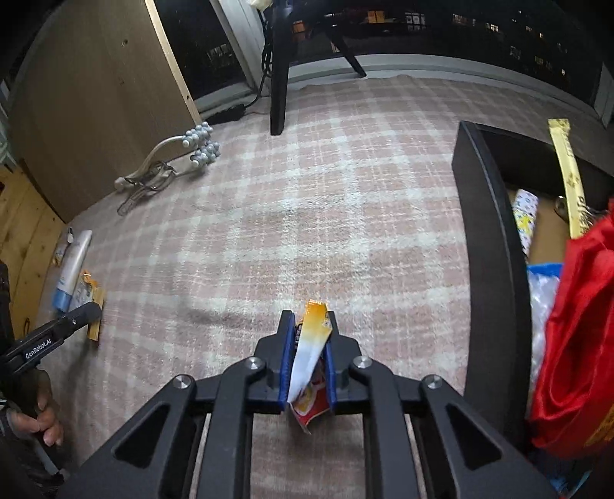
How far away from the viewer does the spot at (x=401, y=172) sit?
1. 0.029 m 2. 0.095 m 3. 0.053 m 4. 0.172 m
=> 4.
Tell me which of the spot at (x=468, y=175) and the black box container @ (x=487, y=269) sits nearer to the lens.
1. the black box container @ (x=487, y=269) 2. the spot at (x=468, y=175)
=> 1.
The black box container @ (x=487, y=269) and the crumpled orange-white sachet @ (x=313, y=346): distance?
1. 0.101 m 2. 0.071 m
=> 1.
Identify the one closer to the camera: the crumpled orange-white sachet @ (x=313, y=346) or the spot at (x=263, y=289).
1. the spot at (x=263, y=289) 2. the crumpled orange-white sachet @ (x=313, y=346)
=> 2.
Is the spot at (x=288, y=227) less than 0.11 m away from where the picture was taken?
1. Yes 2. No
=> 2.
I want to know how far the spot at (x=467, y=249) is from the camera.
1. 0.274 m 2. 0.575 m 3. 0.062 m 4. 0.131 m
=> 4.
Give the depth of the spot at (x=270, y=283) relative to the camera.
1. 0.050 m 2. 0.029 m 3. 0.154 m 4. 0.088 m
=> 3.
